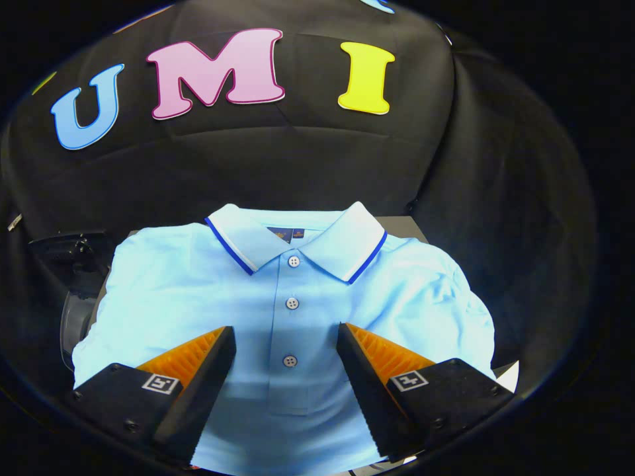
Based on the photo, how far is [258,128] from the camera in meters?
0.501

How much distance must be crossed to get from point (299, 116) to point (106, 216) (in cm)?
75.6

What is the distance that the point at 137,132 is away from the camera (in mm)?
376

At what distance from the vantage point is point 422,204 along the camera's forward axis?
78.2 centimetres

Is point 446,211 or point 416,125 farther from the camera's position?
point 446,211

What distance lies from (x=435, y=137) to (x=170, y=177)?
0.901 metres

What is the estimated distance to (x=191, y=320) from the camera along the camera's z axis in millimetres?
138

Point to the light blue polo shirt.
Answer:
(288, 304)

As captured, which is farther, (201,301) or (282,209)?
(282,209)

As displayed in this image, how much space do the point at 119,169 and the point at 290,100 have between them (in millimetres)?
561

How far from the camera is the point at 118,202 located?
1.593 feet

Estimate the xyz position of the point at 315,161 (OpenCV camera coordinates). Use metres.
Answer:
(0.001, -0.262, 0.614)

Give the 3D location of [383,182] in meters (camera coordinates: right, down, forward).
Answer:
(0.236, -0.224, 0.719)

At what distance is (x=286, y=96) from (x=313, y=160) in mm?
238

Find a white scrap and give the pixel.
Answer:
(510, 377)

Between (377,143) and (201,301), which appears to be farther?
(377,143)

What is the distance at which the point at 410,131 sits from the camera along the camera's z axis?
0.594 meters

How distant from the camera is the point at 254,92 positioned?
1.376ft

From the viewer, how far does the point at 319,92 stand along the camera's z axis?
1.503 ft
